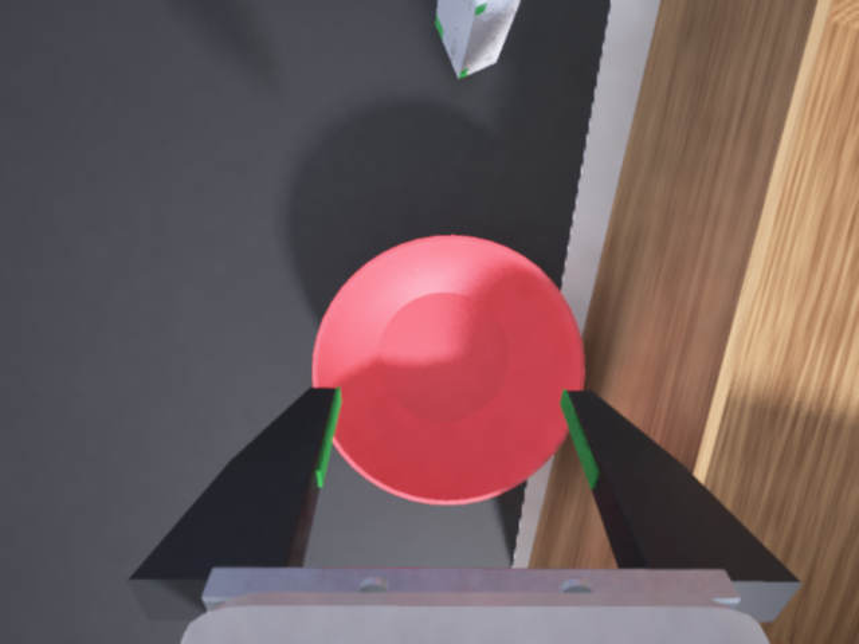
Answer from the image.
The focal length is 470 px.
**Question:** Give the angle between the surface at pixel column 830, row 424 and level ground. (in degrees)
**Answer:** 0°

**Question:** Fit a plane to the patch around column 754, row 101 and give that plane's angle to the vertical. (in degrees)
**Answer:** 0°

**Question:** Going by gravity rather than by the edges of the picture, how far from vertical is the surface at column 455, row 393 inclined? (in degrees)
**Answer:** 90°

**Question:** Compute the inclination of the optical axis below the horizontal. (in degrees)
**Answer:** 84°

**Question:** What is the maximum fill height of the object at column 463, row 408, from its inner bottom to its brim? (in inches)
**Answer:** 1.4 inches

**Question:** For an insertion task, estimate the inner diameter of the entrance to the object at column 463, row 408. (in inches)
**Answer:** 4.1 inches

